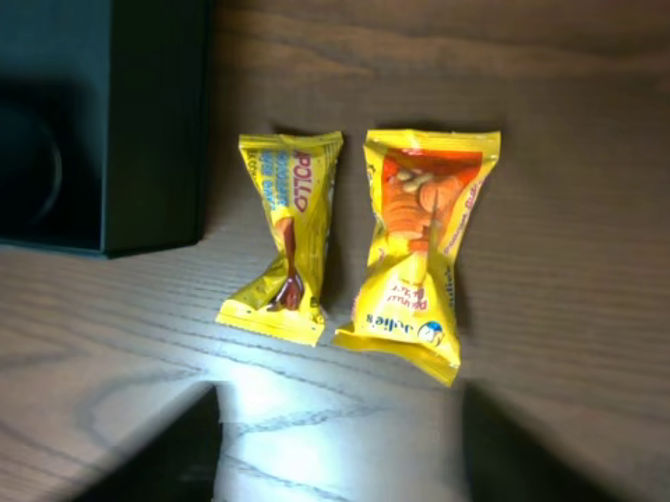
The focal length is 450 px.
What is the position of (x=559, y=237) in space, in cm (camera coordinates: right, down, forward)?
(11.4, -0.7, 22.9)

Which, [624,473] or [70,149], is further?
[70,149]

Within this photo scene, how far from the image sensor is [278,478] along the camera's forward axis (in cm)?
27.0

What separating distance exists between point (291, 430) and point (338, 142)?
0.167m

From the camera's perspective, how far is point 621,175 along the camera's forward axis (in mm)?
222

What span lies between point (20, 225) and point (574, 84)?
12.06 inches

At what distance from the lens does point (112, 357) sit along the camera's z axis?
285 millimetres

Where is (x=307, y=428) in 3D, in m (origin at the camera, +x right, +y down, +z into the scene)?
(-0.016, 0.103, 0.264)

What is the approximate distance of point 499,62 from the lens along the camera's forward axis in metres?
0.228

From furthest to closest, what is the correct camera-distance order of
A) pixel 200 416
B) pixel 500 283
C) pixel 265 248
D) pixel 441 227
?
pixel 265 248 → pixel 500 283 → pixel 441 227 → pixel 200 416

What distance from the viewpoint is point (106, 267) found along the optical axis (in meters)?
0.280

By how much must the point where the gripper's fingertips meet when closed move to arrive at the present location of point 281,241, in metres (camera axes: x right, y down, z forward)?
(-0.026, -0.039, 0.128)

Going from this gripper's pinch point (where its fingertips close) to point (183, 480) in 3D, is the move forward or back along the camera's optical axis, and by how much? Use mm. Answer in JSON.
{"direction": "back", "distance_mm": 32}

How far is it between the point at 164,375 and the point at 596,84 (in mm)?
289

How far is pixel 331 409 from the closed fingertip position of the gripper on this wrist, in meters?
0.174

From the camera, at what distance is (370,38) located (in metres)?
0.240

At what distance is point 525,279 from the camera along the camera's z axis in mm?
234

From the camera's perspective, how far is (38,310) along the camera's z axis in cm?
29.3

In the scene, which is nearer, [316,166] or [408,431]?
[316,166]

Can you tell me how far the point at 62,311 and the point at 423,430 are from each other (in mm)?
235

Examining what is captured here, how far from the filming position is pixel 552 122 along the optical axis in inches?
8.89

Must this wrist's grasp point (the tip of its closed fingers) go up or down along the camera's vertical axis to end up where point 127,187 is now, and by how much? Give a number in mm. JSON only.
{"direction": "up", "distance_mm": 62}

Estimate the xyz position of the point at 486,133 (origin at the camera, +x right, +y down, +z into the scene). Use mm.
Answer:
(78, -61, 232)

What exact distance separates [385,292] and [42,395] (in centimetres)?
24.4

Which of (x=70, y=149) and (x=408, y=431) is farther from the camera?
(x=70, y=149)

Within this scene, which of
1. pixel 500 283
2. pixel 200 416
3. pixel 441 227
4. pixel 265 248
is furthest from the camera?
pixel 265 248
